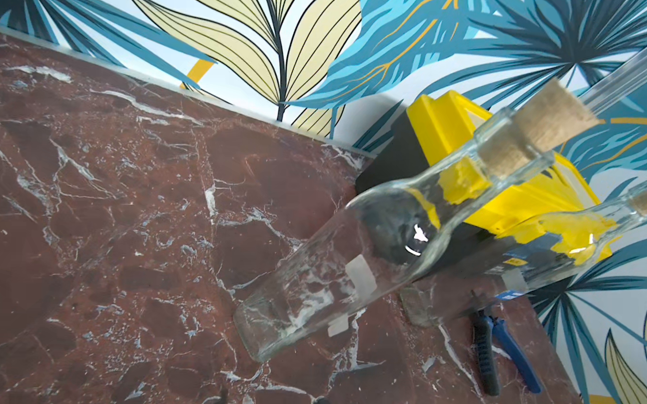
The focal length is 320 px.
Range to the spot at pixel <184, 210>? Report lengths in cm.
Roughly 32.9 centimeters.

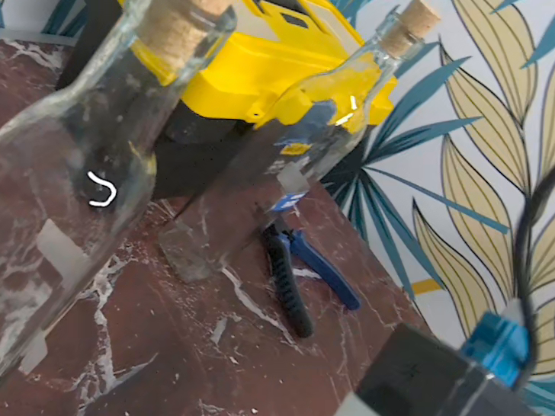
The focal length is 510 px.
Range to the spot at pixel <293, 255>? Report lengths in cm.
Roughly 61.6 centimeters.

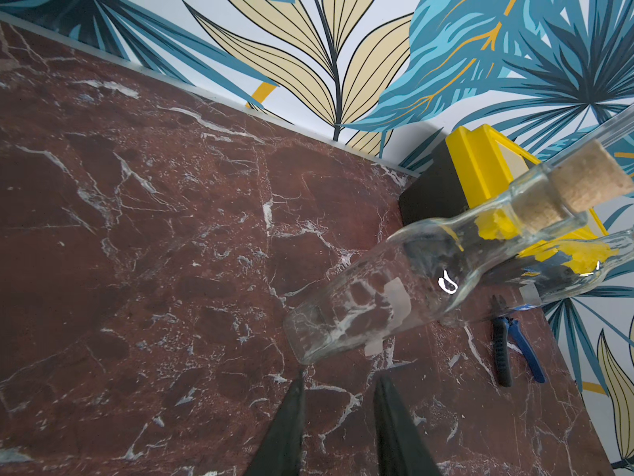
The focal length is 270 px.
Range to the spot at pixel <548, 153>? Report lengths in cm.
Roughly 59.7 centimeters.

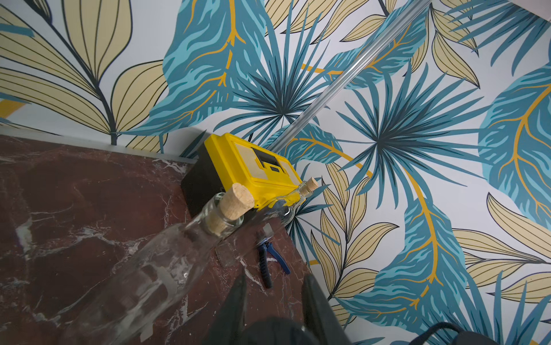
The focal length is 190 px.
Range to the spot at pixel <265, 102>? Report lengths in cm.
Roughly 63.3 centimeters.

